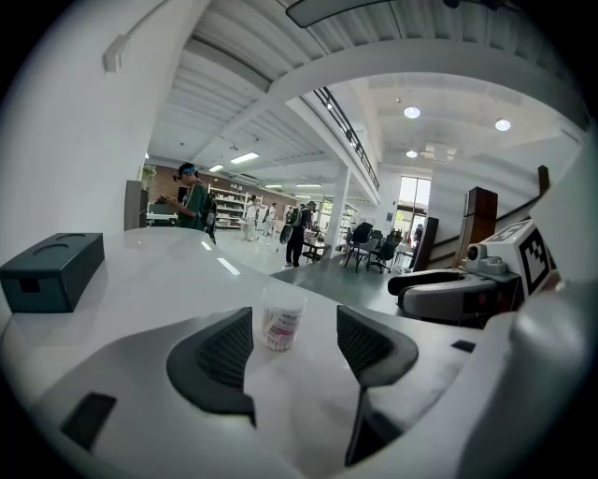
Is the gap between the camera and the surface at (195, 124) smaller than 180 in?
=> Yes
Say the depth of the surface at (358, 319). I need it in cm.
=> Approximately 6.4 cm
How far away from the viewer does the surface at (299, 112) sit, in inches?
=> Approximately 64.1 in
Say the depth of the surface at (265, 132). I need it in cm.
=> Approximately 256.0 cm
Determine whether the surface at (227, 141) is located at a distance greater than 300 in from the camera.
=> No
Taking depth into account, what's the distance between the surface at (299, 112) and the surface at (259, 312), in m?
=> Approximately 2.402 m
